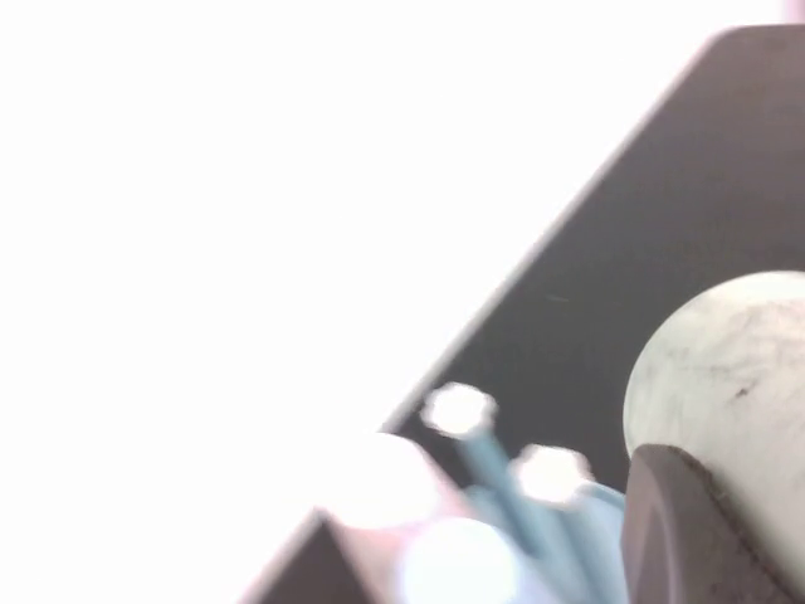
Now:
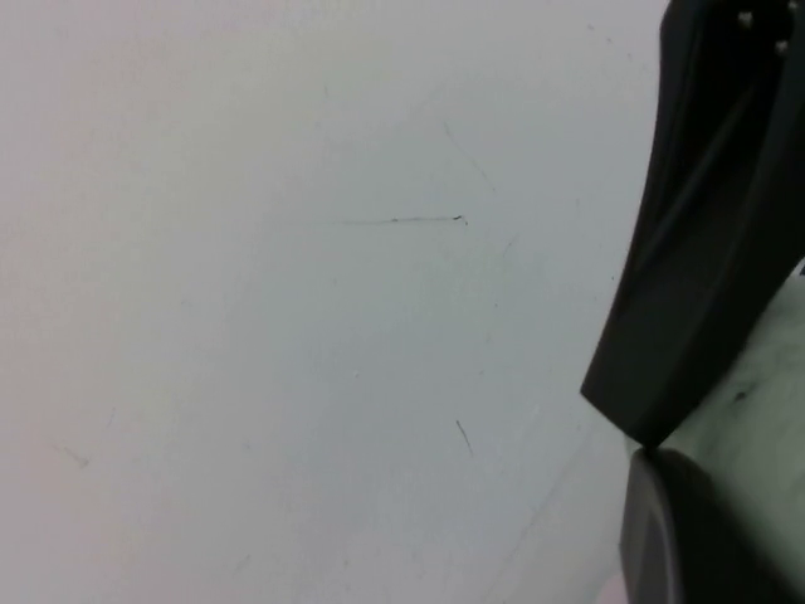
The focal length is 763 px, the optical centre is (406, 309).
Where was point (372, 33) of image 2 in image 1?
out of view
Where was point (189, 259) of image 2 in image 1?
out of view
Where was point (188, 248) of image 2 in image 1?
out of view
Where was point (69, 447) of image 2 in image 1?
out of view
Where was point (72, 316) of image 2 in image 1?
out of view
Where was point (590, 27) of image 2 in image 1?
out of view
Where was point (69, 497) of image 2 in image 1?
out of view
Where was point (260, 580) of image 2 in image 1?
out of view
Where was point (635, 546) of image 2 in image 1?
on the gripper
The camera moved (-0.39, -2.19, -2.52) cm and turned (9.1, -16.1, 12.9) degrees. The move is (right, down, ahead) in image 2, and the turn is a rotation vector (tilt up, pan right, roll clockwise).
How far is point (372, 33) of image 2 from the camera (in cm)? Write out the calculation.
In image 1: out of view, so can't triangulate
Estimated depth ≈ 52.5 cm
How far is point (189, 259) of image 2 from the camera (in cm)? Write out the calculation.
In image 1: out of view, so can't triangulate
Estimated depth ≈ 46.1 cm
